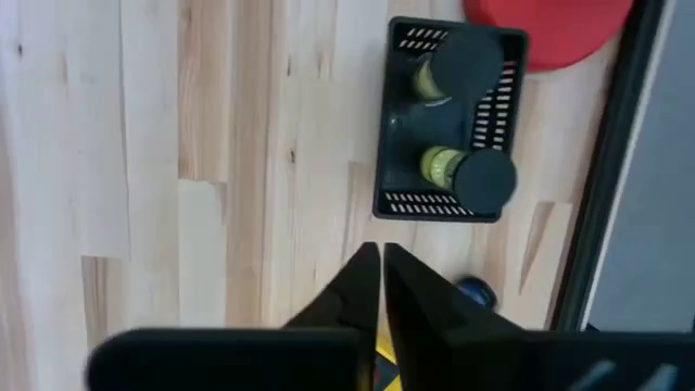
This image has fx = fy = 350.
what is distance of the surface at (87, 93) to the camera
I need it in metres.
Estimated at 0.295m.
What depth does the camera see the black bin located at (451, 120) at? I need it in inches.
About 13.1in.
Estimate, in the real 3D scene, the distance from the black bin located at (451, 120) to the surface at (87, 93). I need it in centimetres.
I get 32.0cm.
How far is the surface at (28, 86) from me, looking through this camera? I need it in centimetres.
That's 28.9cm.
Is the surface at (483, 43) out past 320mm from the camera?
no
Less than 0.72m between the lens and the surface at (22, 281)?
yes
